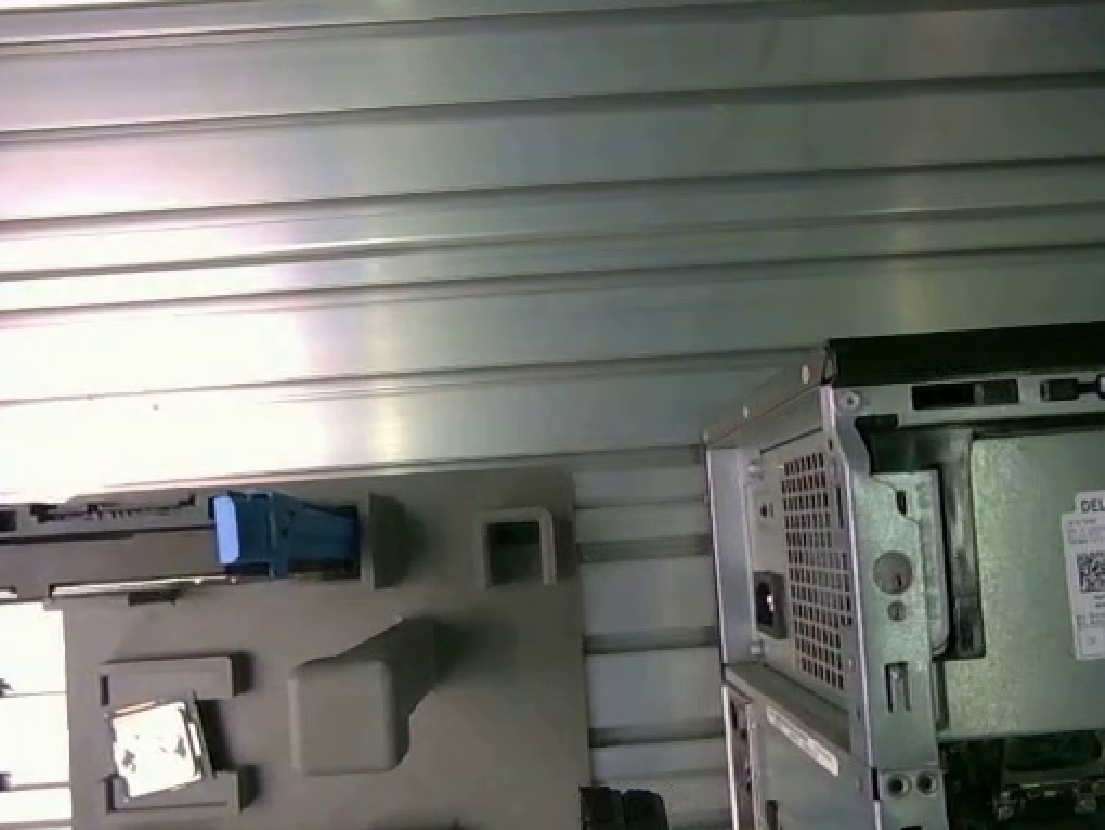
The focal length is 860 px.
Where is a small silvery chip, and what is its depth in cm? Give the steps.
Position in the image: (161, 757)
Edges: (114, 755), (201, 738)
Apparent span = √((201 - 114)² + (755 - 738)²) = 89 px
Physical span ≈ 3.5 cm
Distance = focal length × physical span / apparent span = 860 × 3.5 / 89 = 33.8 cm
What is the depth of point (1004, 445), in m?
0.217
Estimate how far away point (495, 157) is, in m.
0.378
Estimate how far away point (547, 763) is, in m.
0.364
